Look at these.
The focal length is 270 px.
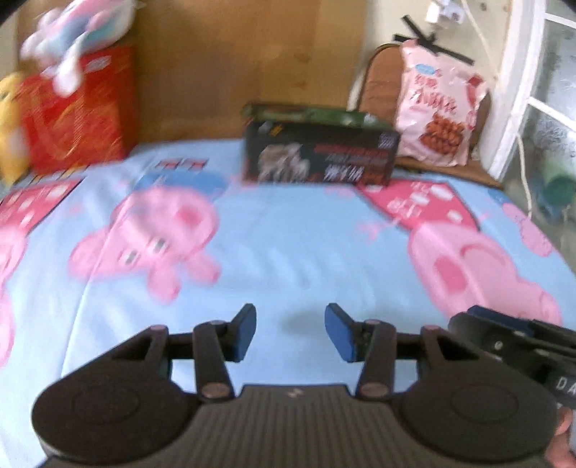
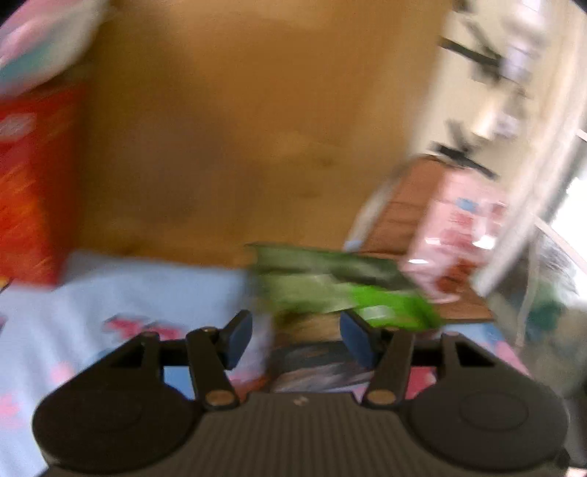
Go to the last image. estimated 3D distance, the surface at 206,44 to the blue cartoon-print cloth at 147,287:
26.4 cm
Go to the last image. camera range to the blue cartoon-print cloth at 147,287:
26.4 cm
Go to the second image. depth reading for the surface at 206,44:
20.3 cm
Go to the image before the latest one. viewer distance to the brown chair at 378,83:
43.2 cm
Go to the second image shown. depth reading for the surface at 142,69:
19.7 cm
